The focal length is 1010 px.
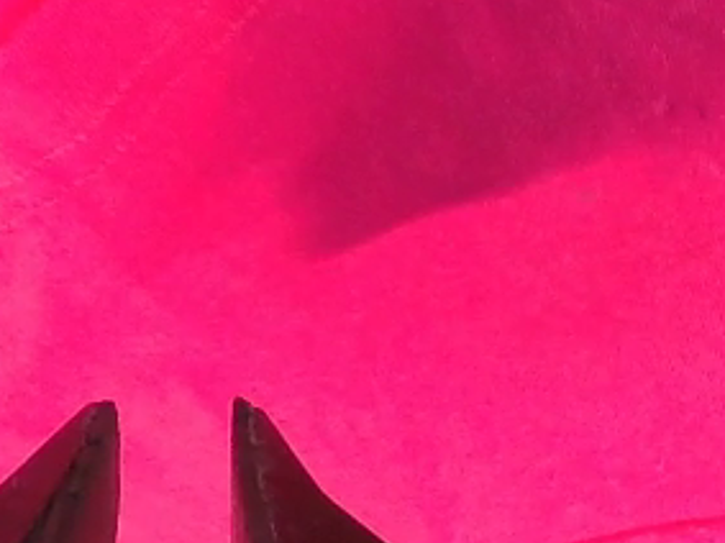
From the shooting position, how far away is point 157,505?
0.208m

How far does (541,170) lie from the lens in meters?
0.164

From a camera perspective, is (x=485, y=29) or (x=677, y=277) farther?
(x=677, y=277)

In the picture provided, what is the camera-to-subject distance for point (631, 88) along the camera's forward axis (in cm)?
15.6

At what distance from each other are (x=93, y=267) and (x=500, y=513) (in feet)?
0.339

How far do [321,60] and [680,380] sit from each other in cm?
9.4

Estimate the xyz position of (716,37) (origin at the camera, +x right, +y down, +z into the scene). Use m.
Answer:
(0.049, -0.033, 0.152)

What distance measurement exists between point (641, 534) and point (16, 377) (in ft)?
0.443

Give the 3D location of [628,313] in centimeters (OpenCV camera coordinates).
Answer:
(4.5, 0.8, 18.4)

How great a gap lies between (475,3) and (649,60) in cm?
2.8

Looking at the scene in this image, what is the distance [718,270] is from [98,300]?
105mm

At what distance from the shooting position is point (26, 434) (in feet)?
0.619

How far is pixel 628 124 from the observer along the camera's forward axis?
0.160m

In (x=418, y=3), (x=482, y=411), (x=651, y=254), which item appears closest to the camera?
(x=418, y=3)

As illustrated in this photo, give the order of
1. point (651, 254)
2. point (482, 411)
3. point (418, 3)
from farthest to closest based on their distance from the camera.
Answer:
point (482, 411)
point (651, 254)
point (418, 3)

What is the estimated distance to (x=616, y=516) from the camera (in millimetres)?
219

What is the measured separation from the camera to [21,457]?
7.59 inches

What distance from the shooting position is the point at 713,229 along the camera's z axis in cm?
17.3

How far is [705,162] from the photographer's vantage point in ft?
0.541

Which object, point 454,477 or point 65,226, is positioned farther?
point 454,477

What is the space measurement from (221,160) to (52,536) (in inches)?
2.98

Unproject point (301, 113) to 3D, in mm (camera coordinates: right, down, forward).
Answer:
(-10, -24, 153)

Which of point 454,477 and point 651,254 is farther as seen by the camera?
point 454,477
